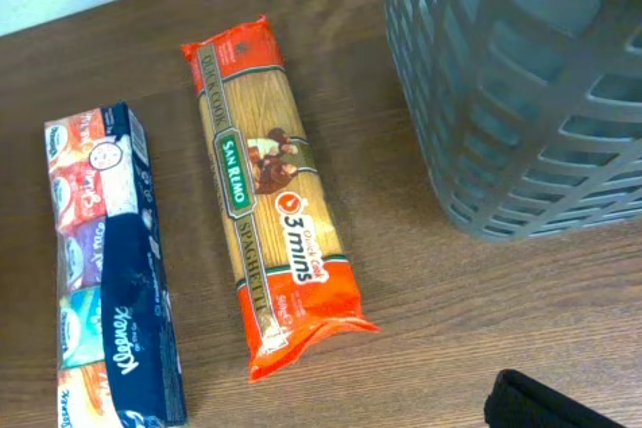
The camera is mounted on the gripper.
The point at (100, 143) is 57mm above the table.
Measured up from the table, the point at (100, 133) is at 57mm.
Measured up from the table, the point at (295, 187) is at 33mm.
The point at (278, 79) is 29mm above the table.
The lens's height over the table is 333mm.
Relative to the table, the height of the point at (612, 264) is 0mm.
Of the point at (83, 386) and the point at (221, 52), the point at (221, 52) is lower.
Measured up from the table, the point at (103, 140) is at 57mm.
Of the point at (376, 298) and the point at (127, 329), the point at (376, 298) is lower.
